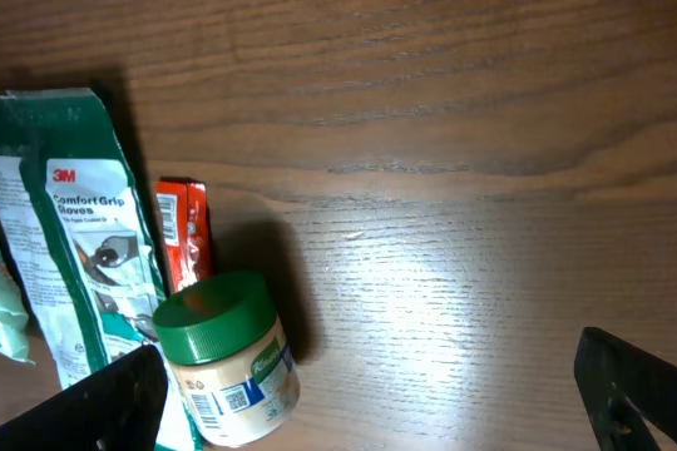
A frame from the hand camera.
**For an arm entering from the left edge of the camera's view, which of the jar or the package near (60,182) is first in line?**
The package

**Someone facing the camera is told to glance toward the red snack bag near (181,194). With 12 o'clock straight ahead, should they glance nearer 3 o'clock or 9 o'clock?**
3 o'clock

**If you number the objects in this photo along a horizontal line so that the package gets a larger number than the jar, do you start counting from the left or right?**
Right

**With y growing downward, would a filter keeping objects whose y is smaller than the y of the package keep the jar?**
No

